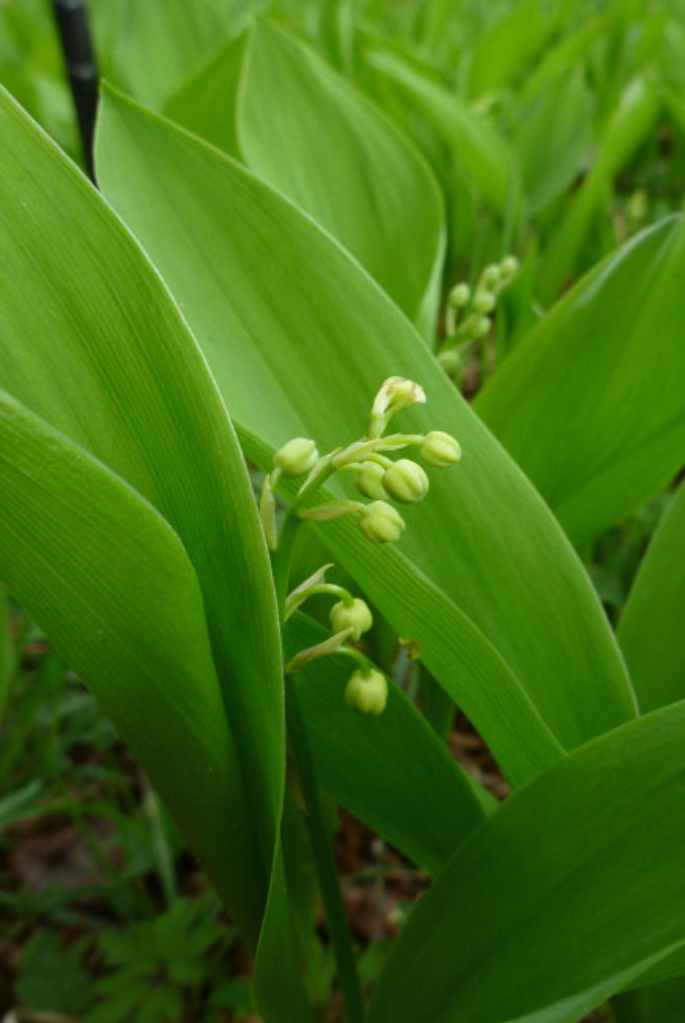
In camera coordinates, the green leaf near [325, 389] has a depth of 22.9 cm.
